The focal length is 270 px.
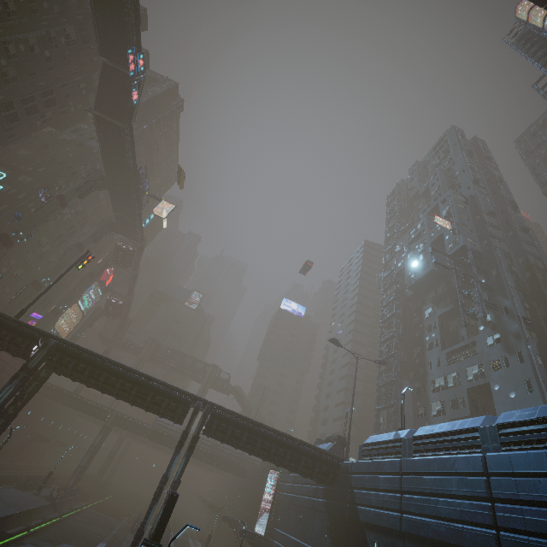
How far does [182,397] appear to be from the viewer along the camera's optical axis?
22.8 metres

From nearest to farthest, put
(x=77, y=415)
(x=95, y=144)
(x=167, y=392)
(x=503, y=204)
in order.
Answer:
(x=167, y=392), (x=503, y=204), (x=95, y=144), (x=77, y=415)

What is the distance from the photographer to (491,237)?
3925 centimetres

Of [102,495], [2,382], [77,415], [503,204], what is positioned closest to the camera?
[2,382]

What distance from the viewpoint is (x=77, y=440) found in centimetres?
7431

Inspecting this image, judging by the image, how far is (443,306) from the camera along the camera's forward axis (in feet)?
137

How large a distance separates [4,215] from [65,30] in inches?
1021

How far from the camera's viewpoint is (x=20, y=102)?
3406cm

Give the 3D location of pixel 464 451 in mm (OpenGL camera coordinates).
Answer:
(10051, -9376, -14391)

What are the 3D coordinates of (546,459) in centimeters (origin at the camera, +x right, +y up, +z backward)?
(1072, -730, -1073)

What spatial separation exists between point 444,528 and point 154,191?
3322 inches

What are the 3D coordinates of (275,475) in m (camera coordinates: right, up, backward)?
(0.29, -27.07, -36.62)

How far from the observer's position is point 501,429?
43.8ft

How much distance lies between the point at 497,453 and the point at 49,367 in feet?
99.0

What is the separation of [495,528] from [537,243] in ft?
170

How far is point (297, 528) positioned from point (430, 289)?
38.3 m

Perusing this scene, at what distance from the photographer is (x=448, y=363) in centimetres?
3603

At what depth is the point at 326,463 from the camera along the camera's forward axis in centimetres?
2341

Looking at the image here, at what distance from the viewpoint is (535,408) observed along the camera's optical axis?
12.7m

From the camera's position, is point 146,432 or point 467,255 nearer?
point 467,255

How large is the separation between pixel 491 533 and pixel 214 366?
64154mm

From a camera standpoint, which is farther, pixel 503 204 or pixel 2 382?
pixel 503 204

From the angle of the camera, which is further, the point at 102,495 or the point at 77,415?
the point at 77,415
